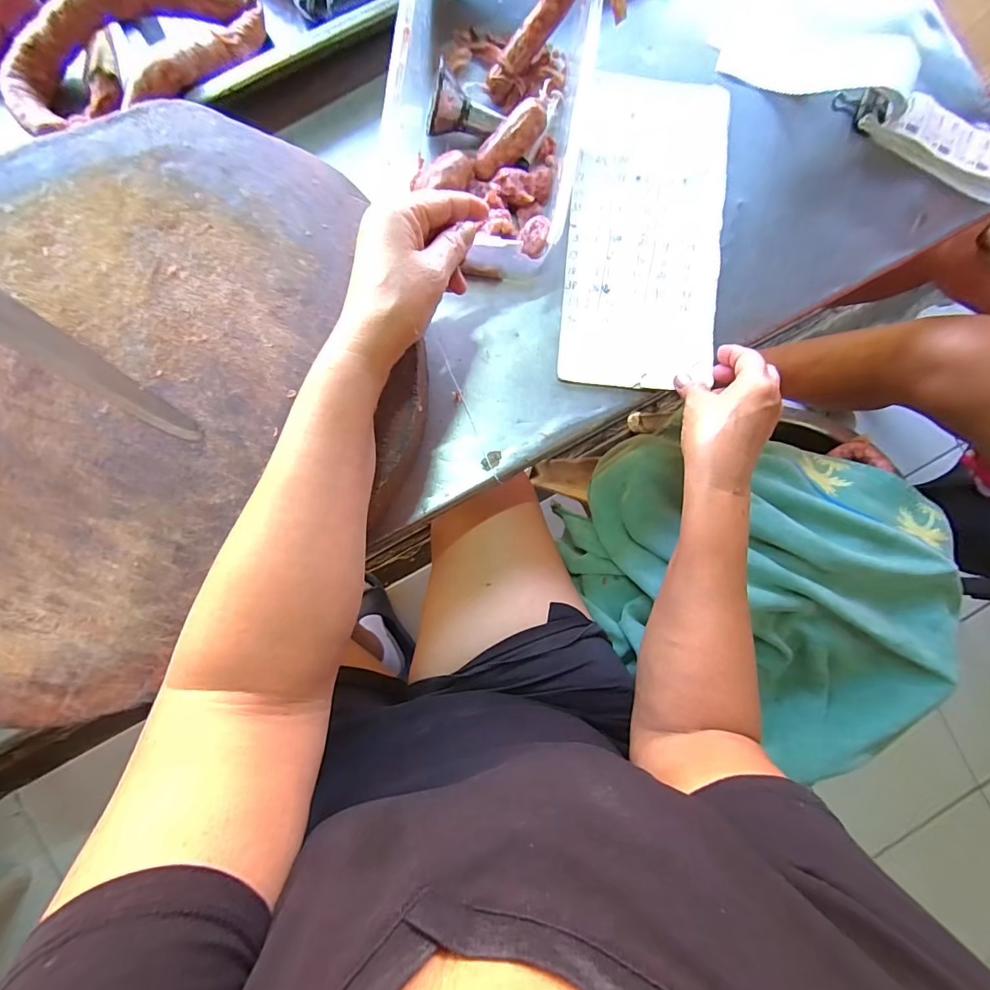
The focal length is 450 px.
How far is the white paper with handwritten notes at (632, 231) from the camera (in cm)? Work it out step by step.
Edges: (658, 79), (632, 389)
Real size ≈ 30.2 cm
Size in the image = √((658 − 632)² + (389 − 79)²) = 311 px
Depth = focal length × real size / size in the image = 450 × 30.2 / 311 = 43.7 cm
